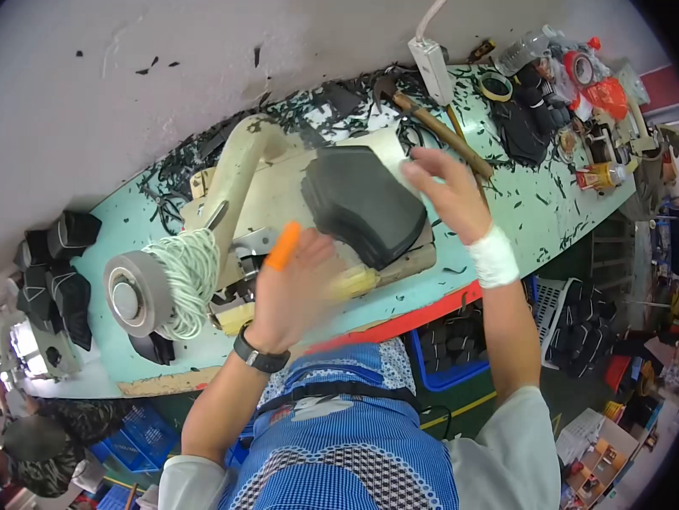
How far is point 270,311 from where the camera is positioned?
0.787 ft

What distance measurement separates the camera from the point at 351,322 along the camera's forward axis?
0.507 metres

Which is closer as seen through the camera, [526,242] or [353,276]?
[353,276]

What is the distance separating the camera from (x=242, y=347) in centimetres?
24.4

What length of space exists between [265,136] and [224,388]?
285 millimetres

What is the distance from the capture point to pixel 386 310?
51.2cm

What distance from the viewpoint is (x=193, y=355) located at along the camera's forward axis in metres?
0.507

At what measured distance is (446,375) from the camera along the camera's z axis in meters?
1.060

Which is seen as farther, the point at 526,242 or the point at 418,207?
the point at 526,242

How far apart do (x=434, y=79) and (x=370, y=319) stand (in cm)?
48.7

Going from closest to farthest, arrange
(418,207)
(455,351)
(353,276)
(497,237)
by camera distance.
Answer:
(497,237) < (418,207) < (353,276) < (455,351)

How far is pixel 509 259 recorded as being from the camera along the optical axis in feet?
0.784

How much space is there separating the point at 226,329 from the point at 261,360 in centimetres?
14.8

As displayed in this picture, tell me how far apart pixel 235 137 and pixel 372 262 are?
21.9 centimetres

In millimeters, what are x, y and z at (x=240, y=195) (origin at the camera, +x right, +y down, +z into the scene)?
(-96, -59, 239)

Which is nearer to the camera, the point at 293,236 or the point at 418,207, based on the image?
the point at 293,236

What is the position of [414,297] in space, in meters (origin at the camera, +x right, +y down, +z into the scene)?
(0.154, 0.085, 0.514)

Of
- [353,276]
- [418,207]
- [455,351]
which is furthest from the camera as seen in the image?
[455,351]

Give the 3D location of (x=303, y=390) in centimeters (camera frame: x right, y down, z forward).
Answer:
(-5.1, 20.7, 35.8)

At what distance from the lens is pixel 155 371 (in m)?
0.502

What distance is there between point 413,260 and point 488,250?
5.10 inches

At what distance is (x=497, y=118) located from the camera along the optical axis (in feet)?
1.558

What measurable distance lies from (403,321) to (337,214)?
1.028 feet
